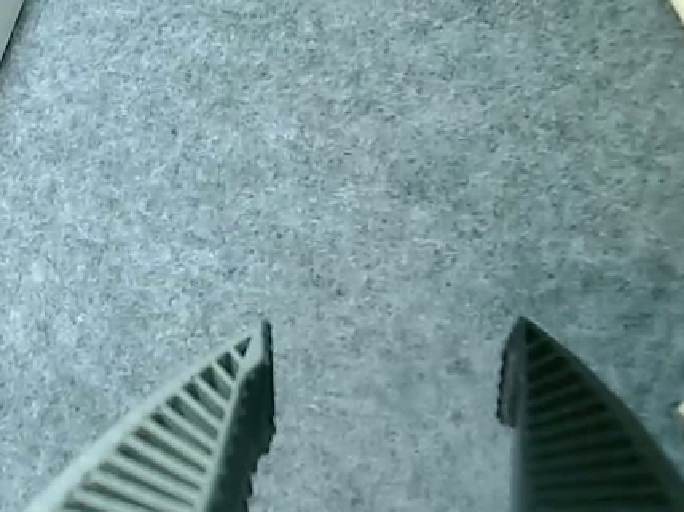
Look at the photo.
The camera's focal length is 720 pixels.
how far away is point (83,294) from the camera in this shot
Its depth is about 232 mm.

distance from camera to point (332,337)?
The camera is 201 mm from point (332,337).

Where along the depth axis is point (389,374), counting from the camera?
I'd say 194 mm.

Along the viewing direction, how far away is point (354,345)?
It's 198 mm away.

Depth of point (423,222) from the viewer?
I'd estimate 196 mm.

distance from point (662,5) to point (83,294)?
It's about 188 mm.

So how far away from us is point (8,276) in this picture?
About 244 mm.

